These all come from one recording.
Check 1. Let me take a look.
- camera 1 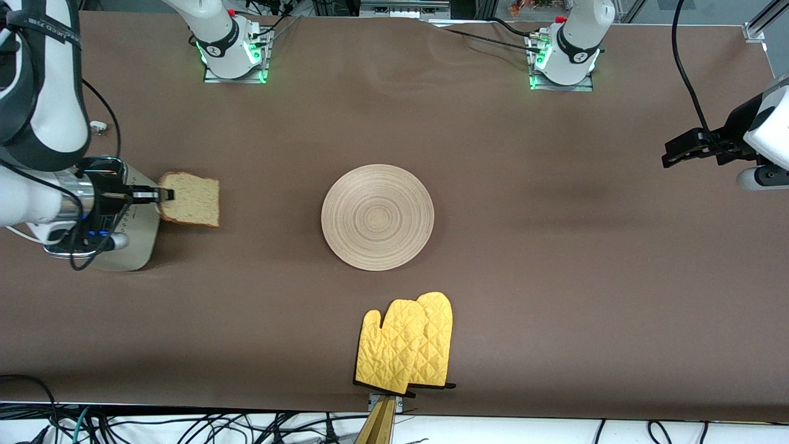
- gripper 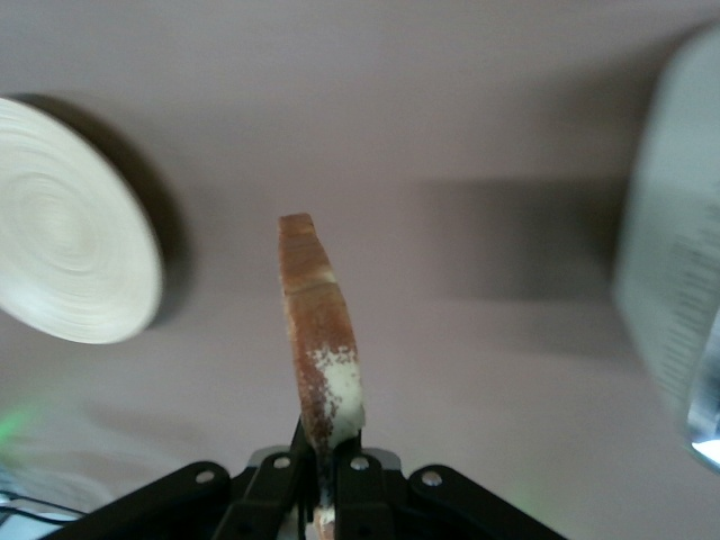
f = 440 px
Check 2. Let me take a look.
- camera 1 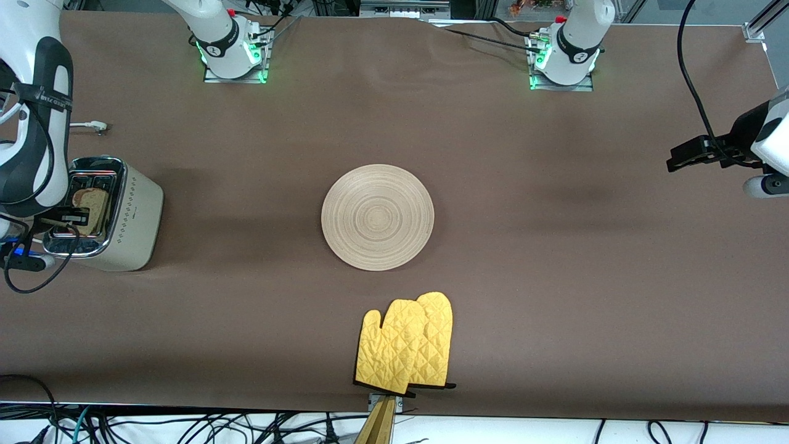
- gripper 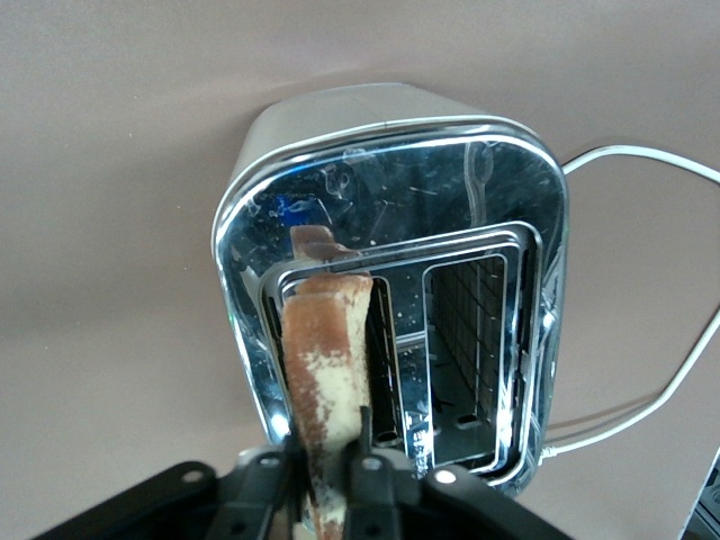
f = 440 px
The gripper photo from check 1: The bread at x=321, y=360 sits 0.124 m from the camera.
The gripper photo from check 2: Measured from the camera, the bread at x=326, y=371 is 0.129 m away.
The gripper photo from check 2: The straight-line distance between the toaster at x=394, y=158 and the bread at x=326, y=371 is 0.080 m.
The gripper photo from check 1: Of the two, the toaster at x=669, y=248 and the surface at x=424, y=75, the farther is the surface at x=424, y=75.
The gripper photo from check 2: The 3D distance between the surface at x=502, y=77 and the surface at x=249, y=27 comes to 0.186 m.
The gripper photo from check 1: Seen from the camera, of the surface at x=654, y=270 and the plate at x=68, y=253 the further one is the plate at x=68, y=253.
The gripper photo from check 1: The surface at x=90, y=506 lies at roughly 0.891 m from the camera.
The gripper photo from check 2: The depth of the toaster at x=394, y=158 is 0.159 m.
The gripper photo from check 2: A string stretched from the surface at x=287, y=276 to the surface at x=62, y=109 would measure 0.237 m.
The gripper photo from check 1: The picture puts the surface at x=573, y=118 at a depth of 0.342 m.
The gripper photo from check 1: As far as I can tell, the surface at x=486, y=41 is 0.329 m from the camera.
